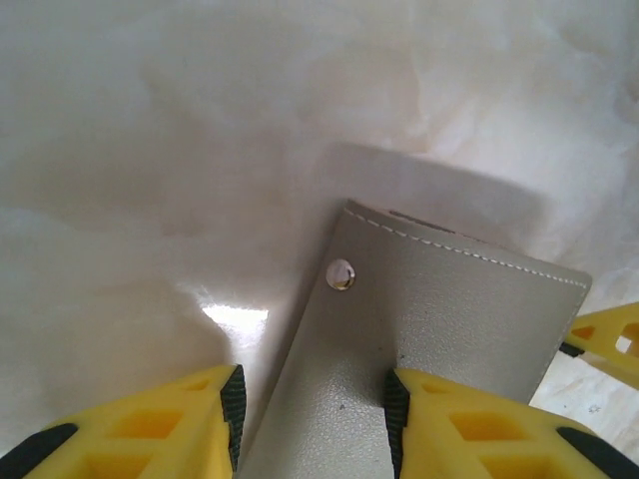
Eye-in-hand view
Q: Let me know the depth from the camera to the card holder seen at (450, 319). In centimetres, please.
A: ~9.0 centimetres
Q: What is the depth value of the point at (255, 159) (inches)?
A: ~3.1 inches
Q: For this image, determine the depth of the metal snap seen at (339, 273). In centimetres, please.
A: ~8.7 centimetres
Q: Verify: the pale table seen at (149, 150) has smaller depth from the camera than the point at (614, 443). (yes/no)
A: Yes
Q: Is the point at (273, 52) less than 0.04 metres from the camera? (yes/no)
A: No
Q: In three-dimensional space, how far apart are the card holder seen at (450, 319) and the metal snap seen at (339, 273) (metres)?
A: ~0.028 metres
